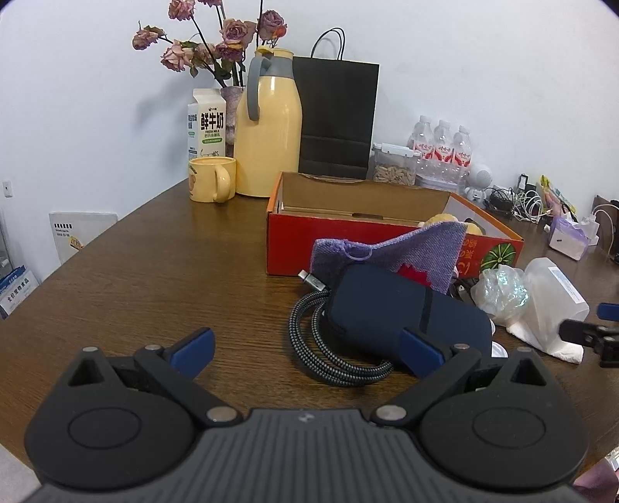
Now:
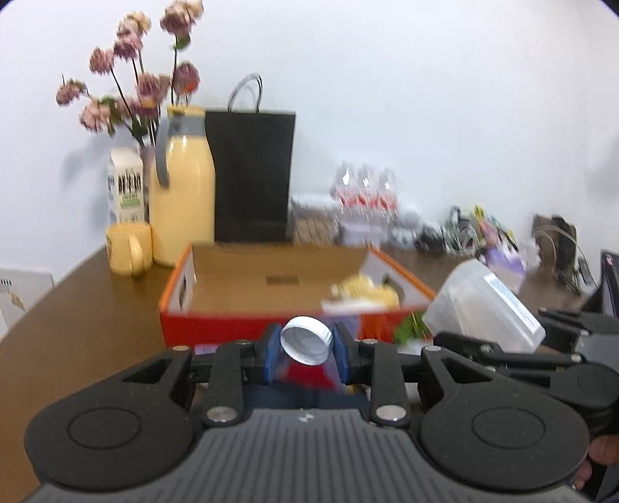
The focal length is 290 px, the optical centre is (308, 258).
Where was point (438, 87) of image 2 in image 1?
[508, 56]
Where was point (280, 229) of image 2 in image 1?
[361, 172]
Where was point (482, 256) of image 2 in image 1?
[547, 224]
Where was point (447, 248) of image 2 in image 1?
[514, 211]
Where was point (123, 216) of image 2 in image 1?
[205, 152]
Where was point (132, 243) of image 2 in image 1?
[219, 172]
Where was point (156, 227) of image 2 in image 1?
[241, 160]
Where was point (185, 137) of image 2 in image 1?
[273, 77]
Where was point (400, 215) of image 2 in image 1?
[473, 174]
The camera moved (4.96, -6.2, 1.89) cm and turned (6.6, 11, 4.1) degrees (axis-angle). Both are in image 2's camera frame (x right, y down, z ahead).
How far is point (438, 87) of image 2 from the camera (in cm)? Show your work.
In image 1: (508, 56)
Lens distortion: too large to triangulate
Estimated depth ≈ 74.5 cm
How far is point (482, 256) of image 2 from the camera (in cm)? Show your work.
In image 1: (547, 224)
Lens distortion: too large to triangulate
Estimated depth ≈ 81.1 cm
